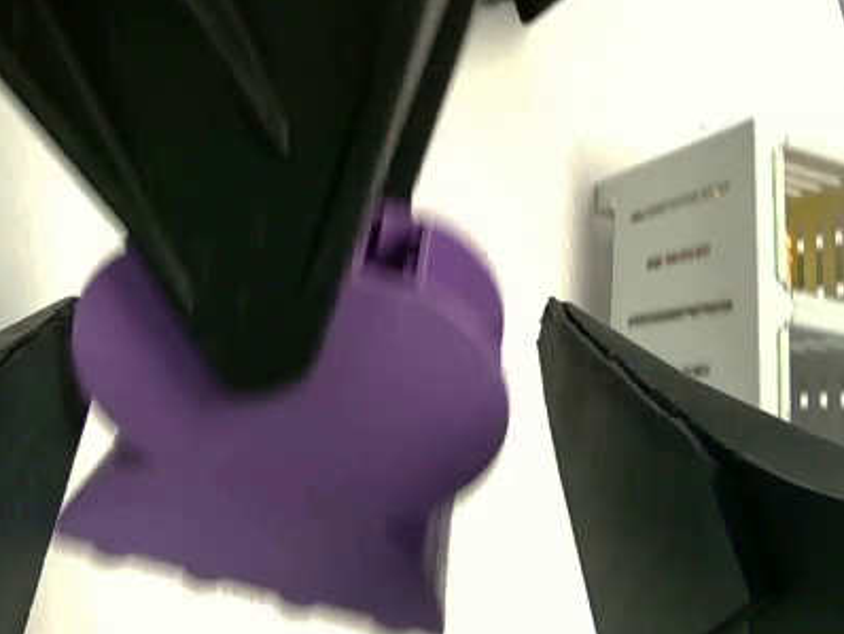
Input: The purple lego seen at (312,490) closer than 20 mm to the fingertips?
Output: No.
